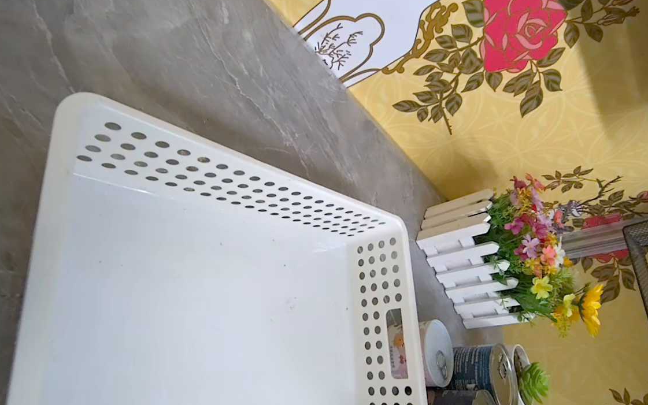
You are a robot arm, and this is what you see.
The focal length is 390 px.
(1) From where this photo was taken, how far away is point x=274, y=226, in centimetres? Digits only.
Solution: 40
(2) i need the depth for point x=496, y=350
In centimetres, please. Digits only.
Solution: 49
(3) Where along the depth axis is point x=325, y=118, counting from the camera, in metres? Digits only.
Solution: 0.53
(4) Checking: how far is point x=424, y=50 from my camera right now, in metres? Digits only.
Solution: 0.55
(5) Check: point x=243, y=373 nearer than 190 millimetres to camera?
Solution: no
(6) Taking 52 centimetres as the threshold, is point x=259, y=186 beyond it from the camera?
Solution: no
